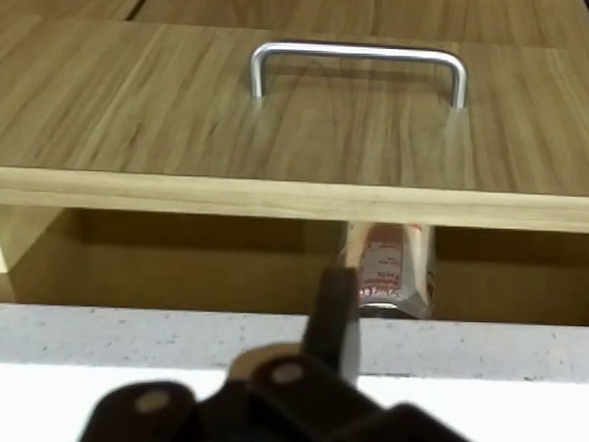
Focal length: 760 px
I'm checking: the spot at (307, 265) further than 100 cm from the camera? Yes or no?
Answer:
No
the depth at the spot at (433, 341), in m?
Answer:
0.352 m
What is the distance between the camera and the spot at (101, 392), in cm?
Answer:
36.1 cm
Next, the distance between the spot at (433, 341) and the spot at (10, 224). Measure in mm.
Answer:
222 mm
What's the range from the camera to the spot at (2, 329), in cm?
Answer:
37.1 cm
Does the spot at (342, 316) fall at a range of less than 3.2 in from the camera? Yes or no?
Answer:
No
